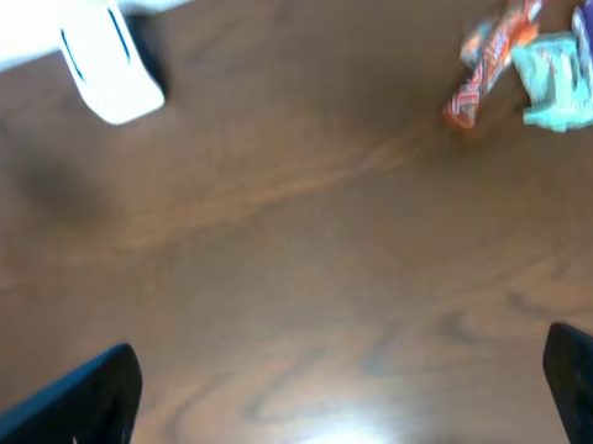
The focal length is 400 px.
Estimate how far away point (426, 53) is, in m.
0.510
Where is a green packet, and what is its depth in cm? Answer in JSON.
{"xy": [560, 88], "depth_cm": 42.6}
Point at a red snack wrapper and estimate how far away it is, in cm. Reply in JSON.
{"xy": [515, 30], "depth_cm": 44.3}
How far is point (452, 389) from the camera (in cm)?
41.4
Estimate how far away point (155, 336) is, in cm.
47.7
